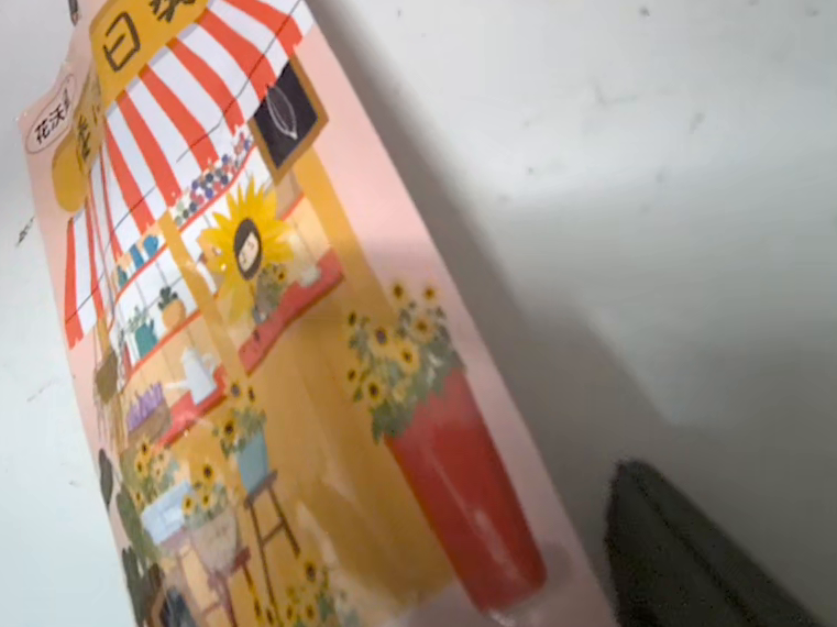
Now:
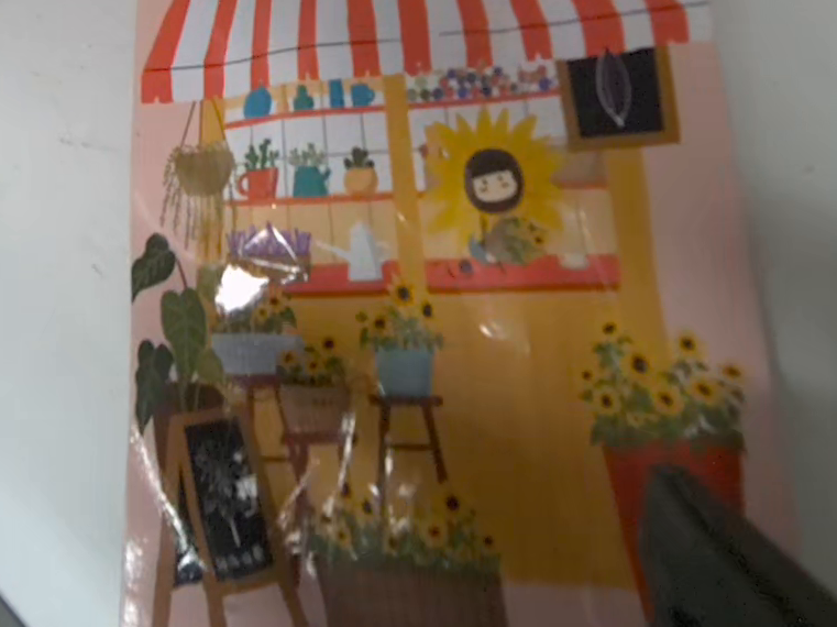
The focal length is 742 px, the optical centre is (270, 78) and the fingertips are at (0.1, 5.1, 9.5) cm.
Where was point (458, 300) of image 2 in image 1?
[262, 370]
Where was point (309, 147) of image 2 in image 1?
[136, 311]
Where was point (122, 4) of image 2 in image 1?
[44, 287]
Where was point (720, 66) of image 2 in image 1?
[325, 35]
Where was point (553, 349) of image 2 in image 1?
[320, 366]
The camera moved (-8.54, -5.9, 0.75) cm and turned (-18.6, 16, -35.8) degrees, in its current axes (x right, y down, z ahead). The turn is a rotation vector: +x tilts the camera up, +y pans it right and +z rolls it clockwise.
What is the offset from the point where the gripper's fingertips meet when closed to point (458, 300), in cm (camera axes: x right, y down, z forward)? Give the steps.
Match in image 1: (262, 370)
Lens distortion: small
Corrected for the turn = (262, 370) rotated by (18.6, -16, 35.8) degrees = (-33, 16)
Parallax in x = -33 - 458 = -491 px
Pixels from centre = -33 - 270 = -303 px
Depth = (focal length · move right - pixels from centre · move ahead) / parallax = (742 · (-8.54) - (-303) · 0.75) / (-491) = (-6336.68 - (-227.25)) / (-491) = -6109.43 / (-491) = 12.4 cm
Right of the camera ≈ 3.1 cm
Down from the camera ≈ 3.5 cm
Offset = (right, down, depth) - fingertips = (3.1, 3.5, 12.4) - (0.1, 5.1, 9.5) = (3.0, -1.6, 2.9) cm
Between the fingers? no
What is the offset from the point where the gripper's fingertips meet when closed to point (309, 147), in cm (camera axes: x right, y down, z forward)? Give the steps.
Match in image 1: (136, 311)
Lens distortion: small
Corrected for the turn = (136, 311) rotated by (18.6, -16, 35.8) degrees = (-126, -110)
Parallax in x = -126 - 309 = -435 px
Pixels from centre = -126 - 270 = -396 px
Depth = (focal length · move right - pixels from centre · move ahead) / parallax = (742 · (-8.54) - (-396) · 0.75) / (-435) = (-6336.68 - (-297)) / (-435) = -6039.68 / (-435) = 13.9 cm
Right of the camera = (x - centre x) · depth / focal length = (309 - 270) · 13.9 / 742 = 0.7 cm
Down from the camera = (y - centre y) · depth / focal length = (147 - 78) · 13.9 / 742 = 1.3 cm
Offset = (right, down, depth) - fingertips = (0.7, 1.3, 13.9) - (0.1, 5.1, 9.5) = (0.6, -3.8, 4.4) cm
Between the fingers? no
